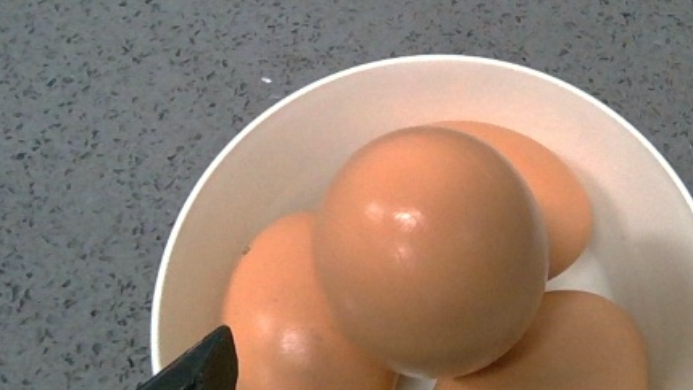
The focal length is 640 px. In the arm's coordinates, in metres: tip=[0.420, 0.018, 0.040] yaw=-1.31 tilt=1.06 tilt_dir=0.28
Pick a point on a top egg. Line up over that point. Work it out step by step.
Top egg: pixel (432, 247)
Going straight down, the gripper lands at: (483, 369)
Offset right in the image ≈ -0.009 m
Offset up in the image ≈ 0.013 m
Image right, in the arm's axes = (cos(yaw), sin(yaw)) = (cos(-1.31), sin(-1.31)) = (0.258, -0.966)
Image up, in the arm's axes = (-sin(yaw), cos(yaw)) = (0.966, 0.258)
Move = offset right × image right + offset up × image up = -0.009 × (0.258, -0.966) + 0.013 × (0.966, 0.258) = (0.010, 0.012) m
New position = tip + move = (0.420, 0.018) + (0.010, 0.012) = (0.430, 0.030) m
Length of the move = √(0.010² + 0.012²) = 0.016 m
Already lined up (within 0.02 m)? 0.016 < 0.02, so yes
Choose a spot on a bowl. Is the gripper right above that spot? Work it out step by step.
Bowl: pixel (677, 244)
Going straight down, the gripper lands at: (483, 369)
Offset right in the image ≈ 0.044 m
Offset up in the image ≈ 0.033 m
Image right, in the arm's axes = (cos(yaw), sin(yaw)) = (cos(-1.31), sin(-1.31)) = (0.258, -0.966)
Image up, in the arm's axes = (-sin(yaw), cos(yaw)) = (0.966, 0.258)
Move = offset right × image right + offset up × image up = 0.044 × (0.258, -0.966) + 0.033 × (0.966, 0.258) = (0.043, -0.034) m
New position = tip + move = (0.420, 0.018) + (0.043, -0.034) = (0.463, -0.016) m
Length of the move = √(0.043² + (-0.034)²) = 0.055 m
Lined up (within 0.02 m)? 0.055 ≥ 0.02, so no
